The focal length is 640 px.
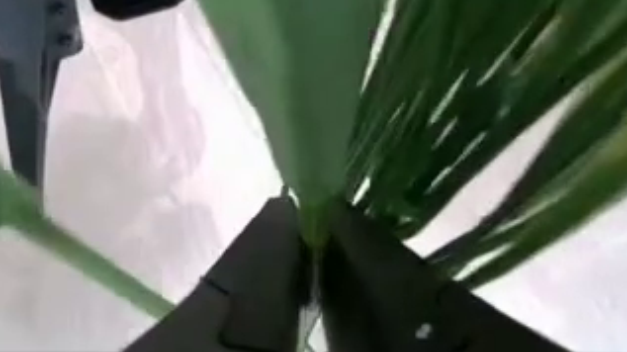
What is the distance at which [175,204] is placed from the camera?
0.328 m

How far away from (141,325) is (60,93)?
0.150 meters

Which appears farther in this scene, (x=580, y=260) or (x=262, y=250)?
(x=580, y=260)

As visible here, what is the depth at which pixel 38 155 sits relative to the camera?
7.97 inches

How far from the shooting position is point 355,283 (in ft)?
0.256

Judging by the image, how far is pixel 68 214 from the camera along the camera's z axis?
320 mm

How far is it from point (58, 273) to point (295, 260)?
0.837 ft

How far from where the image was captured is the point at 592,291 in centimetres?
32.3

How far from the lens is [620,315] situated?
0.318 meters

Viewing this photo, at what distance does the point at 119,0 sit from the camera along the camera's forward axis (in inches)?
9.34

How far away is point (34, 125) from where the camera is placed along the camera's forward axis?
0.200 metres

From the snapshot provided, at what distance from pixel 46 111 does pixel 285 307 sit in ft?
0.545

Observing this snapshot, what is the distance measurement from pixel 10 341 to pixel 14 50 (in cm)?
15.0

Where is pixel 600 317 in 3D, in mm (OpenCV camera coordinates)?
(131, 64, 317)

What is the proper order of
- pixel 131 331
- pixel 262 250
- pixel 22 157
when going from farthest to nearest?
pixel 131 331 → pixel 22 157 → pixel 262 250

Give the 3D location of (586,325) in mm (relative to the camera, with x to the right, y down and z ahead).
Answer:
(124, 67, 314)

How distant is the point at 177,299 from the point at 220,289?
0.238m

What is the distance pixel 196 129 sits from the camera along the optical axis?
0.354 metres

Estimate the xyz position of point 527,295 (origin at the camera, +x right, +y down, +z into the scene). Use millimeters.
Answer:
(99, 55, 319)

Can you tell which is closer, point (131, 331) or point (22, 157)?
point (22, 157)

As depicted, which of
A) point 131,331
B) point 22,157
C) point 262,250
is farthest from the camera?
point 131,331

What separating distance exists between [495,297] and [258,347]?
275 mm
